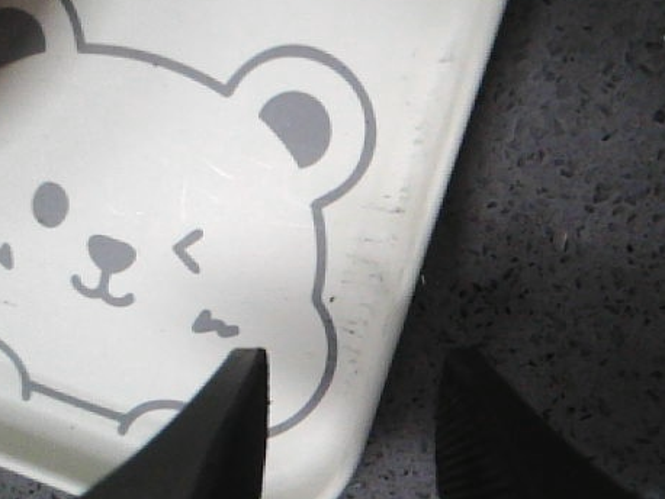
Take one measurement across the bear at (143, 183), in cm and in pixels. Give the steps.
Actual size ≈ 8.7 cm
Opposite edges: (79, 407), (179, 63)
Size in the image = √((179 − 79)² + (407 − 63)²) = 358 px
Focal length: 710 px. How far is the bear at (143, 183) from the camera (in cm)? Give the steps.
Distance from the camera = focal length × actual size ÷ size in the image = 710 × 8.7 ÷ 358 = 17.3 cm
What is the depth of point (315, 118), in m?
0.156
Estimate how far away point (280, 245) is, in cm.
16.1
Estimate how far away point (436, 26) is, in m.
0.149
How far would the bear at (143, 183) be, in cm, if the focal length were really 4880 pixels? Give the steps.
Distance from the camera = focal length × actual size ÷ size in the image = 4880 × 8.7 ÷ 358 = 118.6 cm
